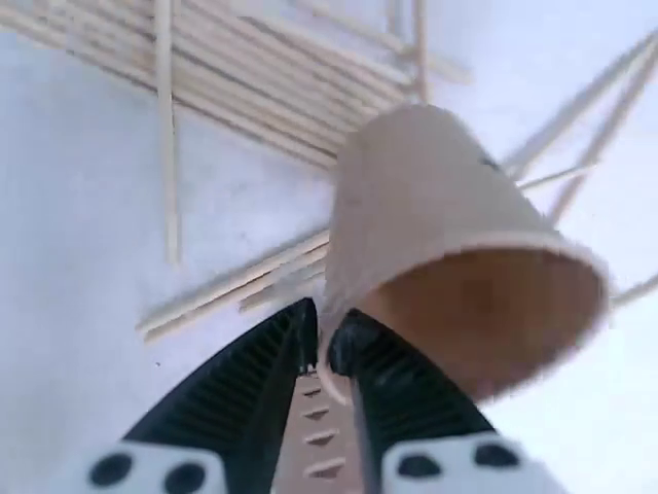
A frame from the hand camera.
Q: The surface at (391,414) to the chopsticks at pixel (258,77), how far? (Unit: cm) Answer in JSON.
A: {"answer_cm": 16.5}
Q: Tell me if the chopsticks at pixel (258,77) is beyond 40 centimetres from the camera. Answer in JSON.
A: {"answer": false}
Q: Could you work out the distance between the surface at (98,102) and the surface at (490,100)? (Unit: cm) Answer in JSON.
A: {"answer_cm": 17.8}
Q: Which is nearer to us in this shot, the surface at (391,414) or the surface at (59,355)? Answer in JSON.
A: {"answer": "surface at (391,414)"}
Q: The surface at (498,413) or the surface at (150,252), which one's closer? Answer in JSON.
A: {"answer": "surface at (150,252)"}
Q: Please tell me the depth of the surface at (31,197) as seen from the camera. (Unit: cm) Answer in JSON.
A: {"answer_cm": 20.8}
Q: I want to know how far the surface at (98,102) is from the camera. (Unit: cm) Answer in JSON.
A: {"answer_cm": 20.1}
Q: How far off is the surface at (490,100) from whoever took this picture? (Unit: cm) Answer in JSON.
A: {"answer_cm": 22.3}
